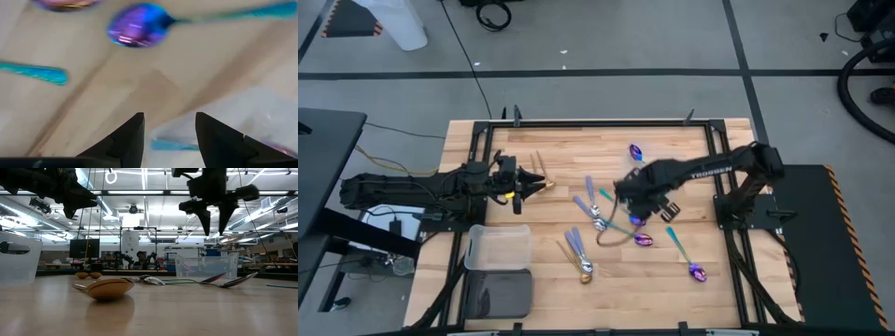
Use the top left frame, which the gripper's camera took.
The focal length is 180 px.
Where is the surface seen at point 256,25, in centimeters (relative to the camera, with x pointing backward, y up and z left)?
(-20.3, 6.6, -12.2)

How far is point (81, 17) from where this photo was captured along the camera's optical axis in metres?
0.190

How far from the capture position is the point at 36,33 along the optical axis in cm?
19.4

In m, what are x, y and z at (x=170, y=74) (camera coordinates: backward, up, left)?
(-0.222, 0.012, -0.026)

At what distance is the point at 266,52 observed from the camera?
0.217 meters

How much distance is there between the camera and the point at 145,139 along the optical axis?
0.261 meters

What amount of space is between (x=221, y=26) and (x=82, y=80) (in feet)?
0.559

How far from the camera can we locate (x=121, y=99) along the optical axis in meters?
0.233

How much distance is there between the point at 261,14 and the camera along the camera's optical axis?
198 millimetres

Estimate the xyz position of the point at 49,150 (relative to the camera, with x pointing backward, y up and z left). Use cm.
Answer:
(-25.9, -9.4, 14.0)

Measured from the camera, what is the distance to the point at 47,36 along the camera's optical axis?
0.196 m

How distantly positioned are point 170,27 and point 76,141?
195mm

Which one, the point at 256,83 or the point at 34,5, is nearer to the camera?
the point at 34,5

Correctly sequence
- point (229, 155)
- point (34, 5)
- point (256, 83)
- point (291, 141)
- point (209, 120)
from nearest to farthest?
point (229, 155)
point (209, 120)
point (34, 5)
point (256, 83)
point (291, 141)

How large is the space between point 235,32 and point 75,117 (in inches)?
8.73

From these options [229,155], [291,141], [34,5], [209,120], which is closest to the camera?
[229,155]

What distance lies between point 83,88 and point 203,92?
14.9 centimetres

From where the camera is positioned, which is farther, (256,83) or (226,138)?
(256,83)

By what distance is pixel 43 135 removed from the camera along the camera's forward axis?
248 millimetres

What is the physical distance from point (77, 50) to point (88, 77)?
0.033 metres

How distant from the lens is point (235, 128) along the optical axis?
10.36 inches

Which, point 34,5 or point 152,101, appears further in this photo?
point 152,101

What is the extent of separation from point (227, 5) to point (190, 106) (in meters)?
0.128
